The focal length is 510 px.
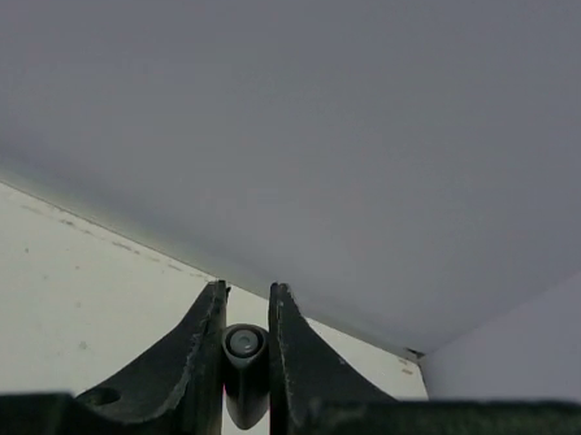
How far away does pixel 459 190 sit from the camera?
70.2cm

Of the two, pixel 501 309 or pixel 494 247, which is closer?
pixel 494 247

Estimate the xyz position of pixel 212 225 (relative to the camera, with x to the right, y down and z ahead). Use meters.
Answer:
(-0.108, 0.011, 0.699)

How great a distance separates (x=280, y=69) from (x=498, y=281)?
1.818ft

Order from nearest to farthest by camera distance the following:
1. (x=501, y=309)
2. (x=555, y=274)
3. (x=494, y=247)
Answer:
(x=494, y=247) → (x=555, y=274) → (x=501, y=309)

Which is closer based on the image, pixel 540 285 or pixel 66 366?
pixel 66 366

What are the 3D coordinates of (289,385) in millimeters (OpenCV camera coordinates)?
(0, 27, 80)

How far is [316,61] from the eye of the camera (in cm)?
54.3

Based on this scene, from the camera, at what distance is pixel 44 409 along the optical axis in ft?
0.11

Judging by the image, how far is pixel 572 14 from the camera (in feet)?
1.75

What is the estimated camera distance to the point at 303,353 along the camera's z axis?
9.4 centimetres

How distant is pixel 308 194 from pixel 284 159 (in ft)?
0.23

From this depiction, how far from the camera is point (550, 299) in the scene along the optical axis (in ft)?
2.91

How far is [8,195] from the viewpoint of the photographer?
1.802 ft

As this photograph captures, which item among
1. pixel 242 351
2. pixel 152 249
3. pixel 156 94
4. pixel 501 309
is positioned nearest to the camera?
pixel 242 351

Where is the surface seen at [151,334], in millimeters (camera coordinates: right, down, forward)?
(-158, 132, 573)

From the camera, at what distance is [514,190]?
2.342ft

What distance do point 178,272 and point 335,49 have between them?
34.1 cm

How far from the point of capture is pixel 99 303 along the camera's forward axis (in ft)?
1.80

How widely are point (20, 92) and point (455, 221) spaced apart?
1.929ft

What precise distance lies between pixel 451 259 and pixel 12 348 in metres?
0.62

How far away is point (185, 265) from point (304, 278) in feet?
0.68

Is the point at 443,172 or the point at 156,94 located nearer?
the point at 156,94
